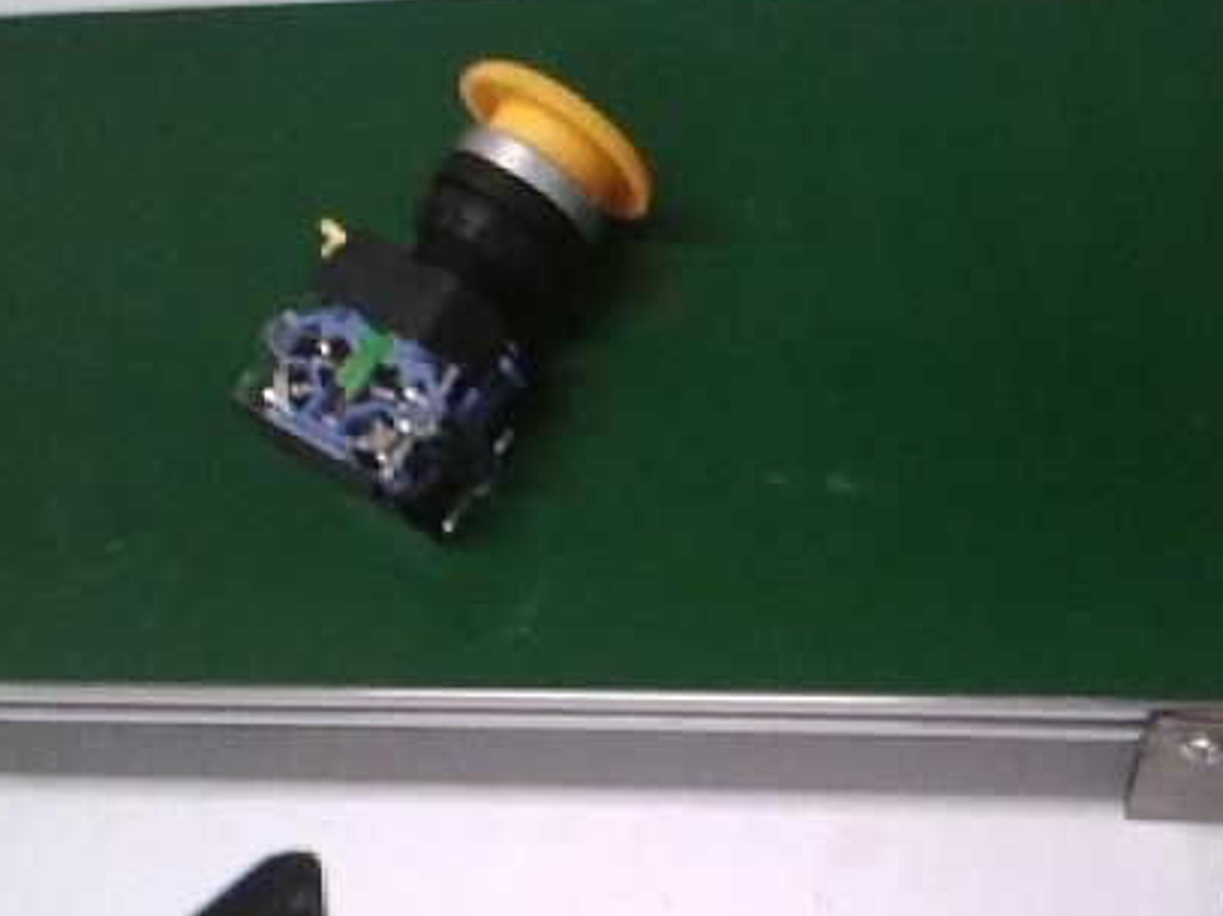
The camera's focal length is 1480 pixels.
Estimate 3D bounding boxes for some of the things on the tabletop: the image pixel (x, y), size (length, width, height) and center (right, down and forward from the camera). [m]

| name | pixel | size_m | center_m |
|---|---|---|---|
| yellow push button switch | [512, 97] | [0.035, 0.011, 0.036] | [-0.009, -0.054, 0.280] |

